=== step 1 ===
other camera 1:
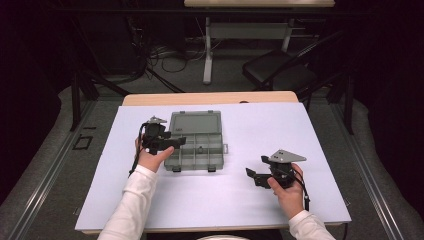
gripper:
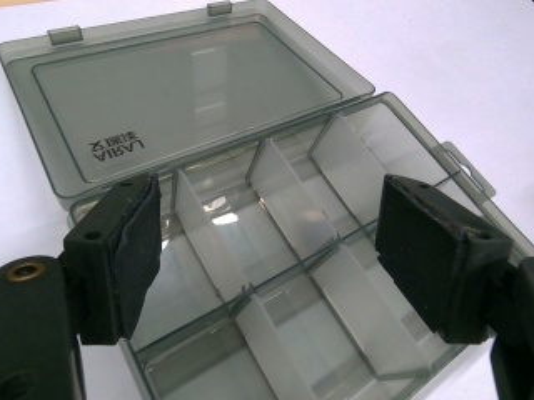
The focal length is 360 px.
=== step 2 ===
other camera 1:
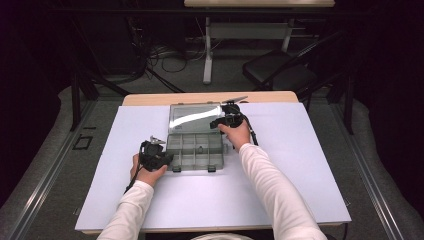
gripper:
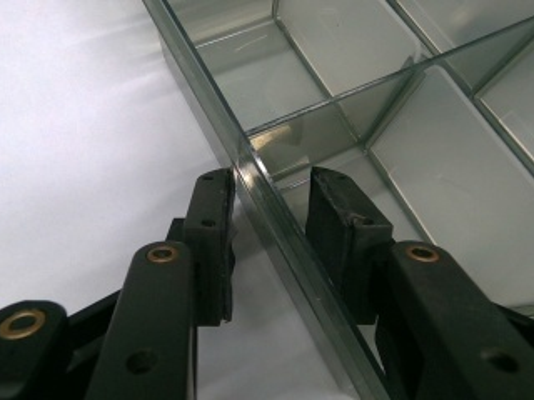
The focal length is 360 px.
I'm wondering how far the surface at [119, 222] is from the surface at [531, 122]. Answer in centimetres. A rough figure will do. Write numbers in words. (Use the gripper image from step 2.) Fourteen centimetres
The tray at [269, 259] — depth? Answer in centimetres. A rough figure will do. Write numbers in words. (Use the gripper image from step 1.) Twenty centimetres
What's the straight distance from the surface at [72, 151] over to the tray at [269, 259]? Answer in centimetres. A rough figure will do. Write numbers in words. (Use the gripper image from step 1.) Thirteen centimetres
